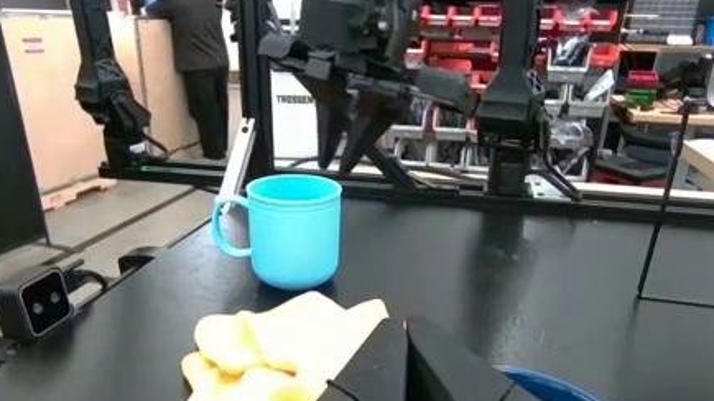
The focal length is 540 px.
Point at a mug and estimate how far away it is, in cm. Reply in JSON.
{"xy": [290, 204], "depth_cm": 46.2}
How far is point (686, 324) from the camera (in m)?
0.458
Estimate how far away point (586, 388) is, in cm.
37.5
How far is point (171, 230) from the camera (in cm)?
316.8
